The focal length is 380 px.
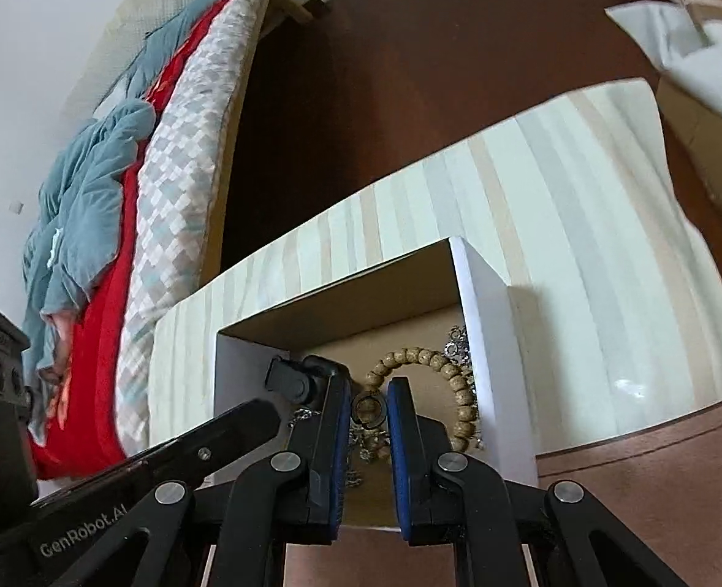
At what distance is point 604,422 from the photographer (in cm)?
15.2

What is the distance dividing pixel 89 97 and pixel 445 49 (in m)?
2.166

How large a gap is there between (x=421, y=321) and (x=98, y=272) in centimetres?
65.1

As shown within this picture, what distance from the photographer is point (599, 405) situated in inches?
6.16

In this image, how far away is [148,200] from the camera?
0.613 m

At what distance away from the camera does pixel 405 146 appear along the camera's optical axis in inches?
36.63

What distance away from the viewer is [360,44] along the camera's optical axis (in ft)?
4.104

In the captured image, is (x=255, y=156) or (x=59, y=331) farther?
(x=255, y=156)

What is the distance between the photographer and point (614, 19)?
457 millimetres

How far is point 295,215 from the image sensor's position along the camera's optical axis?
111.5 centimetres

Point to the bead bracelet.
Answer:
[449, 372]

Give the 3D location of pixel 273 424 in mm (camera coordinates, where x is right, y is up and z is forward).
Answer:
(-39, -58, 157)

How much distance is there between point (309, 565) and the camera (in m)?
0.226

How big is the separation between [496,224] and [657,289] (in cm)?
10.7

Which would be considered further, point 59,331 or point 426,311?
point 59,331

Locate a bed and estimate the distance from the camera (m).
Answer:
(186, 133), 0.671 m

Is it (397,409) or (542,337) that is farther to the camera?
(542,337)

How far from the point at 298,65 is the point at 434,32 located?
2.439 feet

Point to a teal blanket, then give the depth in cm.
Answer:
[76,181], 79.4 cm

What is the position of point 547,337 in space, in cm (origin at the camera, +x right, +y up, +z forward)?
(10.0, -2.4, 18.4)
